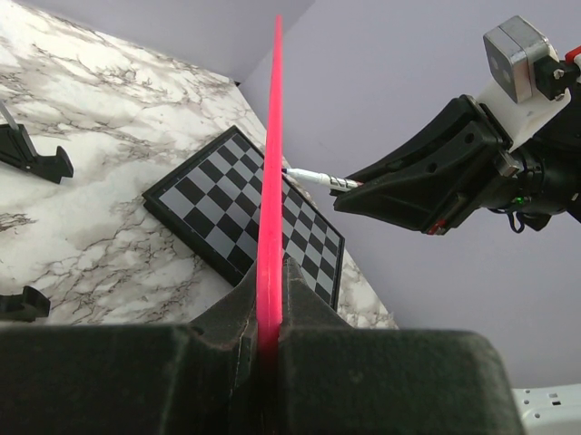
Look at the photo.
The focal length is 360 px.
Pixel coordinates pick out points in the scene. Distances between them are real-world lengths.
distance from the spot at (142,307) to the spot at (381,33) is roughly 692 mm
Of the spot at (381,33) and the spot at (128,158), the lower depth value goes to the spot at (128,158).
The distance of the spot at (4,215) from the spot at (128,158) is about 166 mm.
